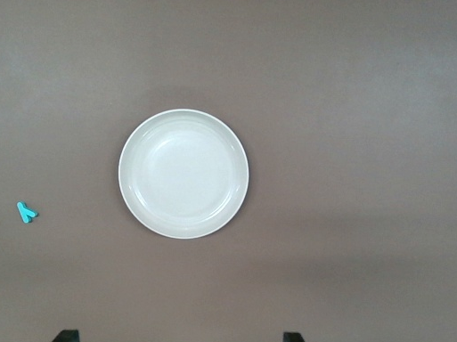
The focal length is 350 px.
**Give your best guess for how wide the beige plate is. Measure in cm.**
19.9 centimetres

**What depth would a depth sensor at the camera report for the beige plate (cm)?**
54.5 centimetres

